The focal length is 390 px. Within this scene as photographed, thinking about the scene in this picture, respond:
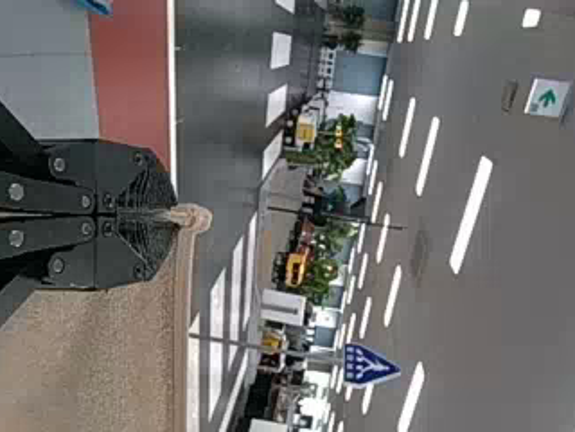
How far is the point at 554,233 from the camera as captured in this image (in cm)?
247.3

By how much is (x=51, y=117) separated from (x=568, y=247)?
2870 mm

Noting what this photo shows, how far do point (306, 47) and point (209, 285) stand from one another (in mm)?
8007

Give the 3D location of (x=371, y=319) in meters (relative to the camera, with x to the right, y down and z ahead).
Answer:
(1.916, 2.367, 8.822)

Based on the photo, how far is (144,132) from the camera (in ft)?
8.185

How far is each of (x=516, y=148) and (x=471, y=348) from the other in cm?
182.6

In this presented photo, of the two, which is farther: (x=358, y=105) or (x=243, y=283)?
(x=358, y=105)

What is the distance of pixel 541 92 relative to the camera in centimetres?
244.0

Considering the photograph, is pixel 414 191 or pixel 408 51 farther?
pixel 408 51

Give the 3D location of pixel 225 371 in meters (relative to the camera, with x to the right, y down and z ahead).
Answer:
(-0.966, 2.440, 6.152)

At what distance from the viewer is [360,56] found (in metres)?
13.988

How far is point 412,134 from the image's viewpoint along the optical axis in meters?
7.612

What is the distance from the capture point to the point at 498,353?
2984 mm

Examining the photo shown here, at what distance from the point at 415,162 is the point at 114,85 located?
577.7 centimetres

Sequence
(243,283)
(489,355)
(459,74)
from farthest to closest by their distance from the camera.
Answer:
(243,283) > (459,74) > (489,355)

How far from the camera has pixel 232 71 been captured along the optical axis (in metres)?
4.206

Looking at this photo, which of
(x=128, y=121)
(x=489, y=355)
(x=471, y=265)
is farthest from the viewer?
(x=471, y=265)

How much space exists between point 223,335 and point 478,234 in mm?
3674

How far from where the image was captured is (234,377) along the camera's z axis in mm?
6898

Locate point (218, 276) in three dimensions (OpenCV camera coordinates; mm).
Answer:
(-844, 741, 4839)

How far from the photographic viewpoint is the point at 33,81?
155.0 cm

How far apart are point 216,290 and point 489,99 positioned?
376.3cm

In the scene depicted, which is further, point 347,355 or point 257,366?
point 257,366
